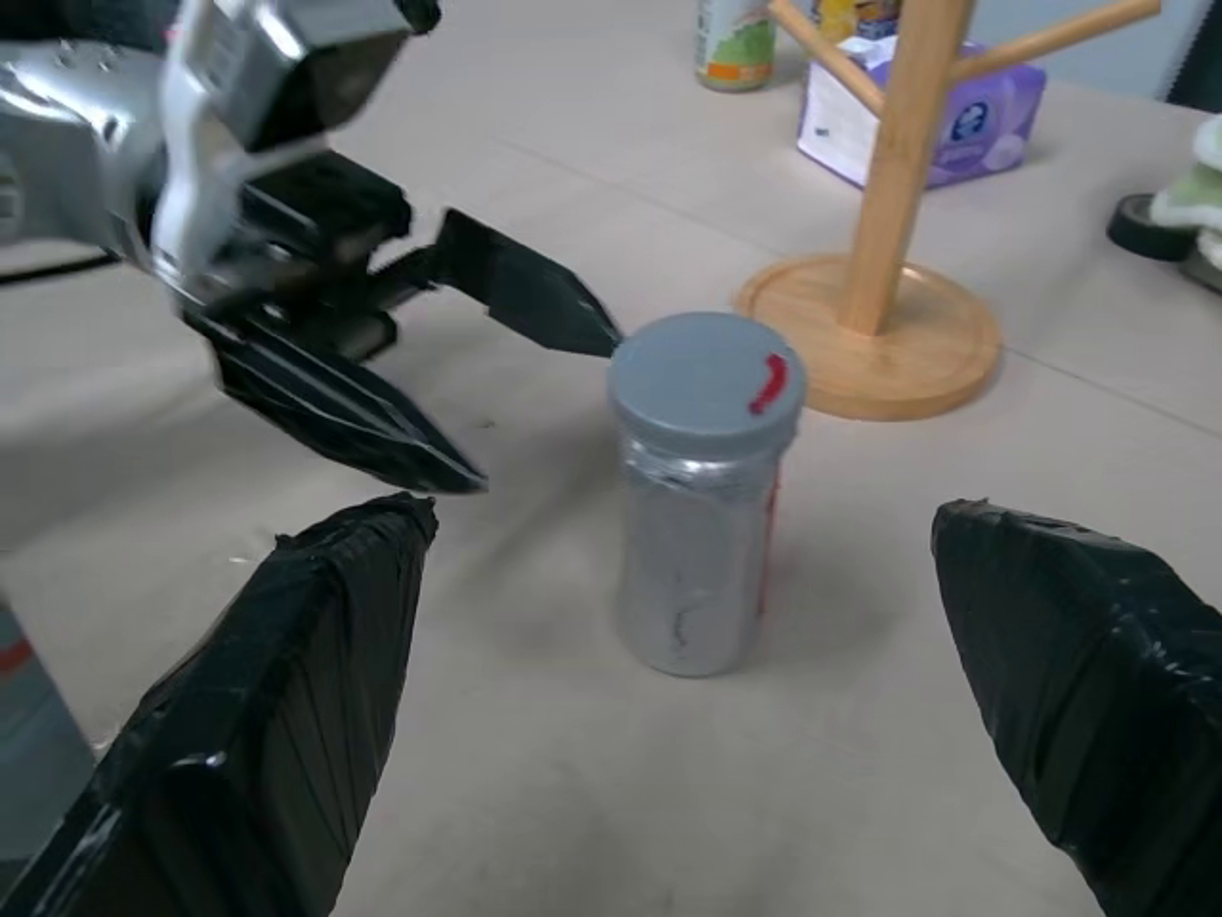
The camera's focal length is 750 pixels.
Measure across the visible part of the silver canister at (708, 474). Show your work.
Real size: about 11.2 cm
Opposite edges: (708, 314), (708, 675)
Apparent size = 675 - 314 = 361 px
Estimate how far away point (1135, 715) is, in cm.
6.2
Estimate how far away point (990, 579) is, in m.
0.086
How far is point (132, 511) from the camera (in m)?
0.297
